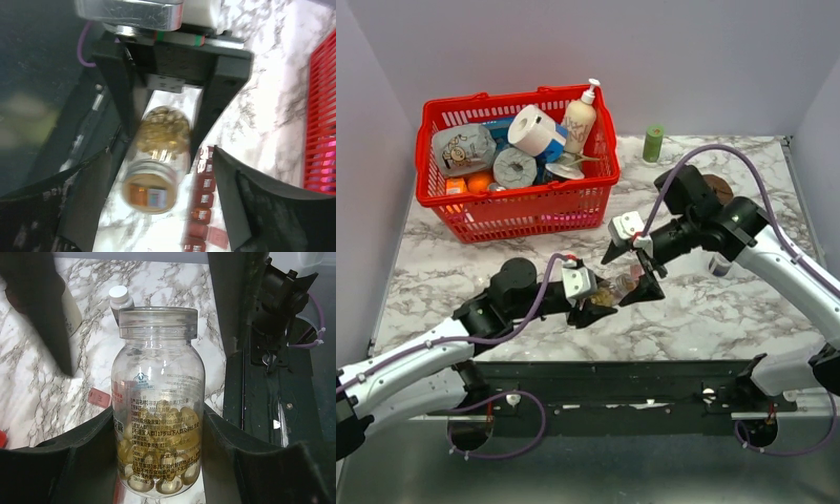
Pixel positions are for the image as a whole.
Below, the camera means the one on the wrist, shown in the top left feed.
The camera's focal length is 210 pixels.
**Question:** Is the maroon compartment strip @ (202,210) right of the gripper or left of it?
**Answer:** right

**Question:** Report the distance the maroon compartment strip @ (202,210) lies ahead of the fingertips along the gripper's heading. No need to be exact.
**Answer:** roughly 4 centimetres

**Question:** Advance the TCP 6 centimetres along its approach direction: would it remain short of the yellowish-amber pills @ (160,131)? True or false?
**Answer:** false

